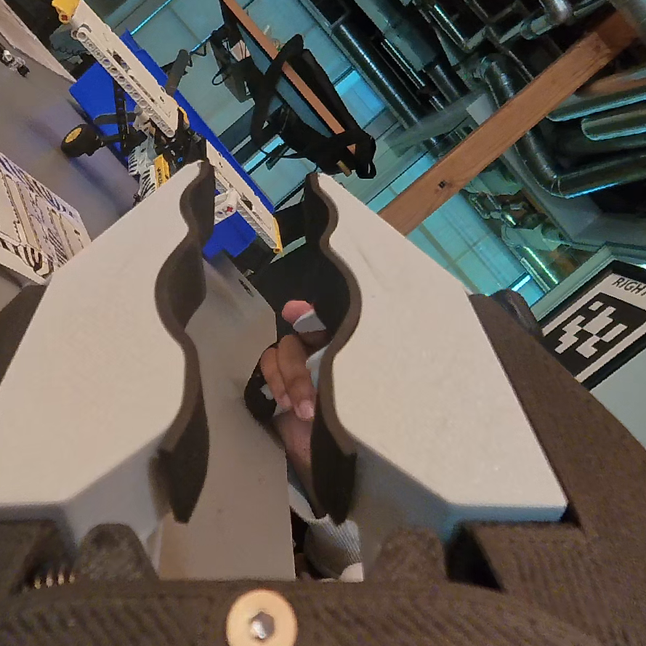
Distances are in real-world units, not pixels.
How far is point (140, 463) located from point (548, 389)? 0.053 m
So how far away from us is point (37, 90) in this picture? 0.542 m
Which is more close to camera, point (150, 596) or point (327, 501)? Point (150, 596)
